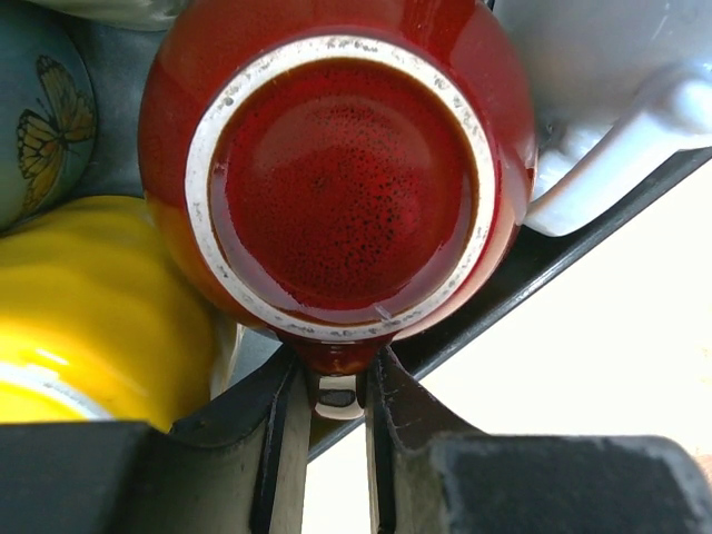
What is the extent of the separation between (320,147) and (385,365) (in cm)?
5.6

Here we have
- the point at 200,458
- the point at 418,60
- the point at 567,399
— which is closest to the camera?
the point at 200,458

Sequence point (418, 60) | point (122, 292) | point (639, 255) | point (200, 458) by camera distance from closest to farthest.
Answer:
point (200, 458) → point (418, 60) → point (122, 292) → point (639, 255)

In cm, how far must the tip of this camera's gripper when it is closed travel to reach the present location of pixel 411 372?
3.5

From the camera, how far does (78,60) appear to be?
13.2 centimetres

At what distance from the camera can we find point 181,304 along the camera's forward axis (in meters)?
0.117

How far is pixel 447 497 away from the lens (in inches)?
1.33

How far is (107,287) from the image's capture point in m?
0.102

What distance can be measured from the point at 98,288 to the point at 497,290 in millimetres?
128

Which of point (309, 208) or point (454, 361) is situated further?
point (454, 361)

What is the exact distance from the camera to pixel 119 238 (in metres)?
0.121

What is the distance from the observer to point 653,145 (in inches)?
3.55

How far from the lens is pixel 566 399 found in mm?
212

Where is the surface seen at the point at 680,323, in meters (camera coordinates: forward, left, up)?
(0.202, -0.149, -0.025)

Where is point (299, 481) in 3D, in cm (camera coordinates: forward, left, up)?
(11.5, 1.7, -5.6)

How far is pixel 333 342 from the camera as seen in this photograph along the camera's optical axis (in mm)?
99

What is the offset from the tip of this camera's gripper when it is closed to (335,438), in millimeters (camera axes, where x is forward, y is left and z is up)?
(26, 3, -43)

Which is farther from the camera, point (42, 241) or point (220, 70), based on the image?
point (42, 241)

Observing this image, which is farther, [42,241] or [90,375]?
[42,241]

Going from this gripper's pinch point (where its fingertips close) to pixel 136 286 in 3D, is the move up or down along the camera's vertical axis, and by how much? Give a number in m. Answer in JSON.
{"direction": "up", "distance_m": 0.020}

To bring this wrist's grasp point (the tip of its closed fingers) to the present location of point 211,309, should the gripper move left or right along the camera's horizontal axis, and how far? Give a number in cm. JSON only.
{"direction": "left", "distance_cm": 3.7}

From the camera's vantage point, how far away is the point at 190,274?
0.318ft

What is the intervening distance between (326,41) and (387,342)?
6.6 cm

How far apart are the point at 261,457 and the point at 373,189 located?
2.09 inches

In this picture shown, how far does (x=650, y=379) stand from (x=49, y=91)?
26.7 centimetres

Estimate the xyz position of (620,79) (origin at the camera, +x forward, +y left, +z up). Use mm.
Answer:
(91, -54, 40)

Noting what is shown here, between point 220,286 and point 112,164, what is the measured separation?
0.088m
